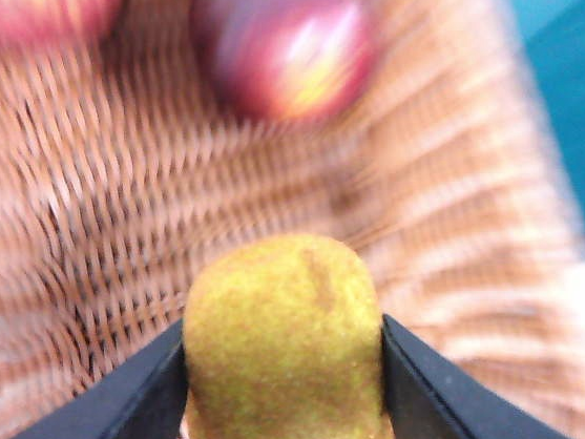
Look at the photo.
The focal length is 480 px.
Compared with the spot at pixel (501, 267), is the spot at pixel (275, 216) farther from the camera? yes
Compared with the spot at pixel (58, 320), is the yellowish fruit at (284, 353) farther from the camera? no
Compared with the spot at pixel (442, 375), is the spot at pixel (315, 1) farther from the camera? yes
